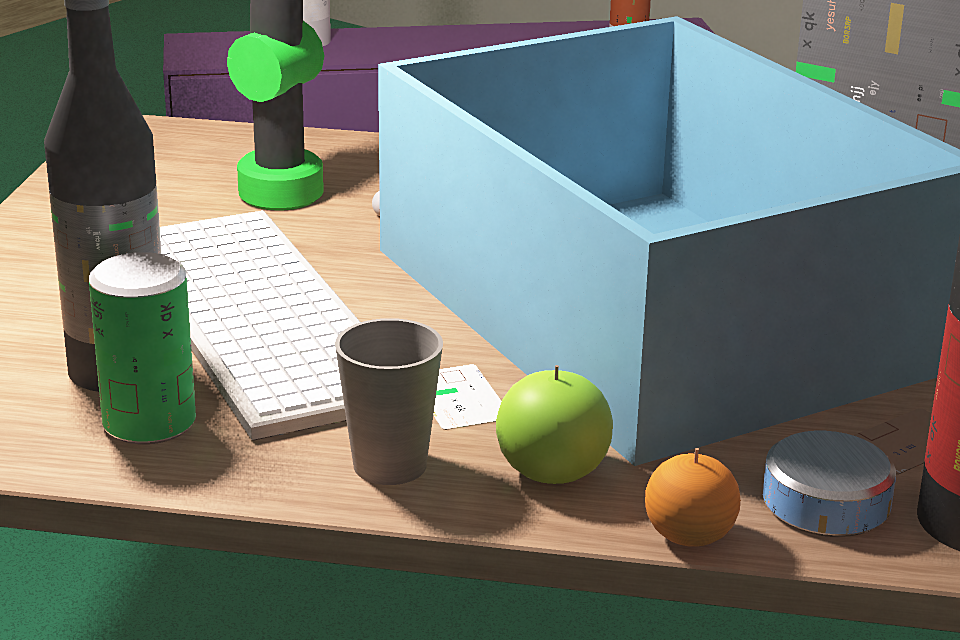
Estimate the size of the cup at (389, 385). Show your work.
Actual size: about 11.3 cm
Endpoints: (389, 318), (389, 484)
Size in the image = 484 - 318 = 166 px
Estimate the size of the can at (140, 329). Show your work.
Actual size: about 13.3 cm
Endpoints: (136, 253), (148, 443)
Size in the image = sqrt((148 - 136)^2 + (443 - 253)^2) = 190 px
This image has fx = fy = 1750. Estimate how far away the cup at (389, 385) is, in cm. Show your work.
Depth = focal length * actual size / size in the image = 1750 * 11.3 / 166 = 119.1 cm
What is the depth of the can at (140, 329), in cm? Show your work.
Depth = focal length * actual size / size in the image = 1750 * 13.3 / 190 = 122.5 cm
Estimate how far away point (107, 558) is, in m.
2.422
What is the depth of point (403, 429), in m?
1.163
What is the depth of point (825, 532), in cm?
113.5
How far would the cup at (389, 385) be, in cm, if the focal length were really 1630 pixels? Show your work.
Depth = focal length * actual size / size in the image = 1630 * 11.3 / 166 = 111.0 cm
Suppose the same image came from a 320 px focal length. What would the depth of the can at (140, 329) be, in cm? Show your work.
Depth = focal length * actual size / size in the image = 320 * 13.3 / 190 = 22.4 cm
